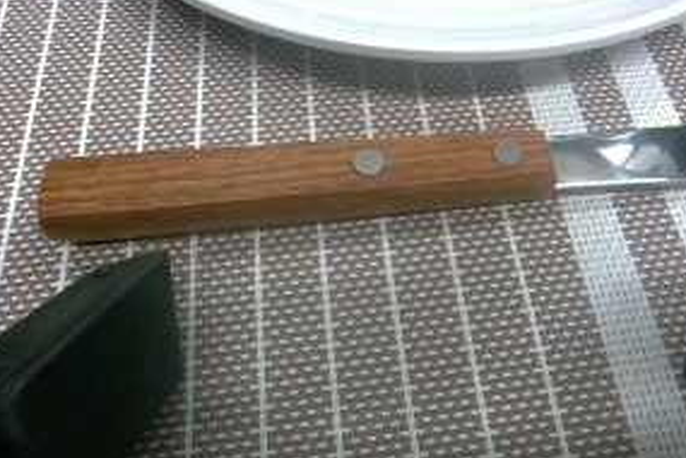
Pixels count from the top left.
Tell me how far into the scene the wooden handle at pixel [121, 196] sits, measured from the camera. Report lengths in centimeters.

about 9.6 cm

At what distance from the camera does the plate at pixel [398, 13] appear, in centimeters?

about 12.0 cm

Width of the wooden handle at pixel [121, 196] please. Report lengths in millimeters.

about 15 mm

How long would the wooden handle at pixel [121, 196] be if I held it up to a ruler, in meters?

about 0.096 m

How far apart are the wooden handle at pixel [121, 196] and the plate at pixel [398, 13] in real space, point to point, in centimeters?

about 7.3 cm

